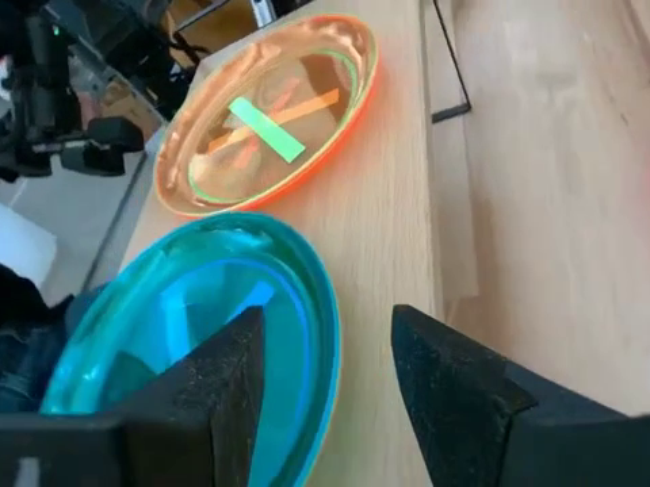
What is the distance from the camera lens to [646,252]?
0.900 feet

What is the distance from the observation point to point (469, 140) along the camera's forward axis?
1.266 ft

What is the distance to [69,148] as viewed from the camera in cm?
42.5

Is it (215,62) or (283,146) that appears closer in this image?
(283,146)

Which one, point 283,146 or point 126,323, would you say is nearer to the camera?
point 126,323

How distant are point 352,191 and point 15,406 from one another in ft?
1.90

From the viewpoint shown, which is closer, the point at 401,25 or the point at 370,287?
the point at 370,287

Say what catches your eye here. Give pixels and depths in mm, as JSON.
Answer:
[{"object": "orange plate", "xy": [268, 115], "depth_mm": 271}, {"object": "cyan plate", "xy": [293, 355], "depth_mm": 168}]

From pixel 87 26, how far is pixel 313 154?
461 millimetres

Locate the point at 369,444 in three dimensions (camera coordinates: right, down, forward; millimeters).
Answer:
(14, 65, 141)

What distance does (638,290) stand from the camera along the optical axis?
0.27 meters

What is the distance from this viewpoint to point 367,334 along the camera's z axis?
6.43 inches

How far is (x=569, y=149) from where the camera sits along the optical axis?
336 millimetres

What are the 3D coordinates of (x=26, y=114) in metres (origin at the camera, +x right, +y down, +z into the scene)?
(-0.295, -0.128, 0.409)

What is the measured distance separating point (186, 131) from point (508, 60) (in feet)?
1.00

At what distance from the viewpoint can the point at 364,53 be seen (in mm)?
246

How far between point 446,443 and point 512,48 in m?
0.43

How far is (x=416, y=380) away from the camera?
9.2 centimetres
